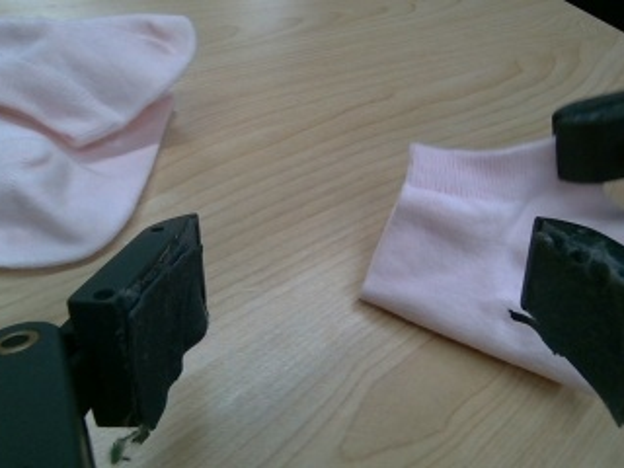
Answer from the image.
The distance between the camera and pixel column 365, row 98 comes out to 236 mm.
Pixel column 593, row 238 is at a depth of 73 mm.
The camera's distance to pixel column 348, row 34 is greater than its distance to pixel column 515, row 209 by 144 mm.
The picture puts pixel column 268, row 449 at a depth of 113 mm.
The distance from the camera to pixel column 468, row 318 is 138 mm.
